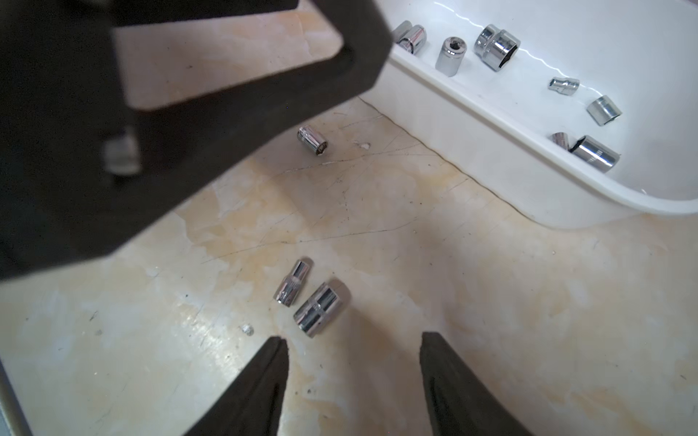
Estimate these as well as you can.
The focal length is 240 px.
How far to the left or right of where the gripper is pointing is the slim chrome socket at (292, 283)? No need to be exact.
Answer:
left by 4 centimetres
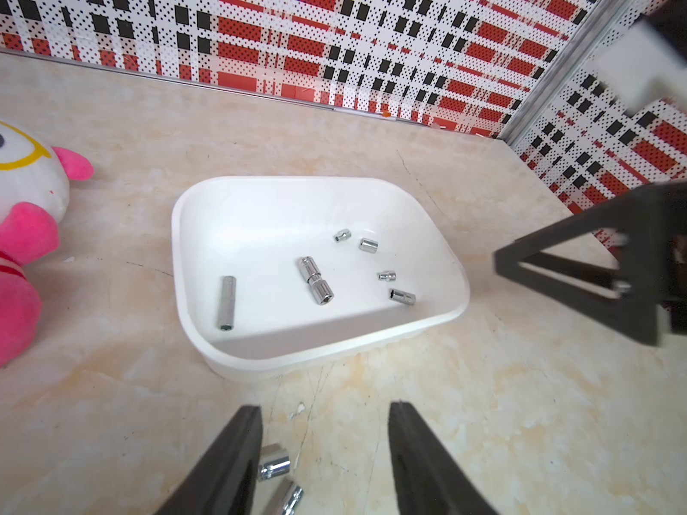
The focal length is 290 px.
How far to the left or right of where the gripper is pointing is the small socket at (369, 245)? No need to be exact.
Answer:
right by 5 centimetres
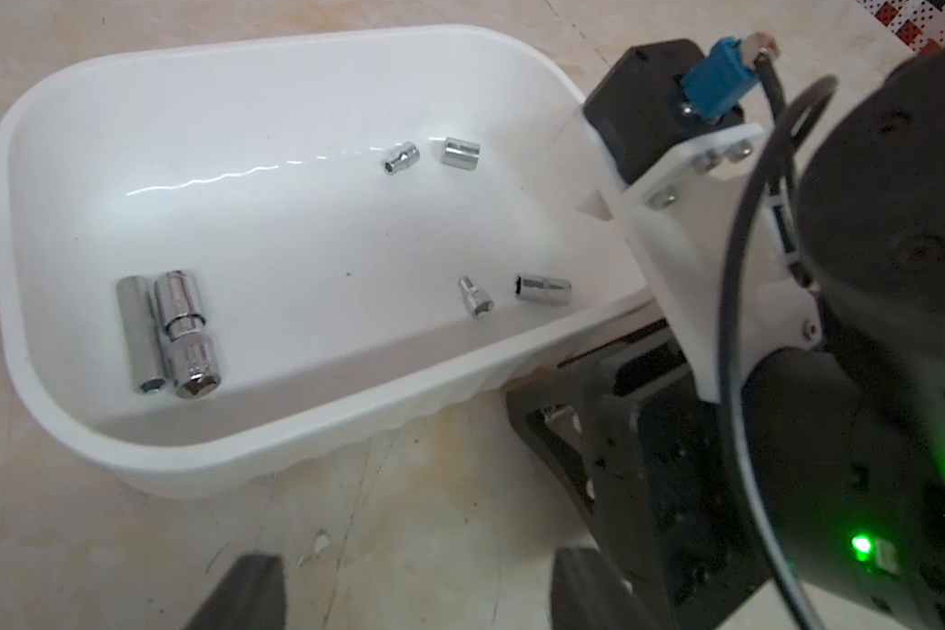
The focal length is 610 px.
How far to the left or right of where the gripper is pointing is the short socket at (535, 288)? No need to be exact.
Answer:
right by 6 centimetres
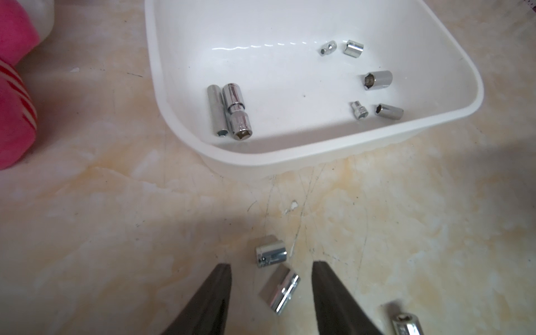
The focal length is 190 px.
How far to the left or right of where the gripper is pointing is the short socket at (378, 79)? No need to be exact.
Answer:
right by 12 centimetres
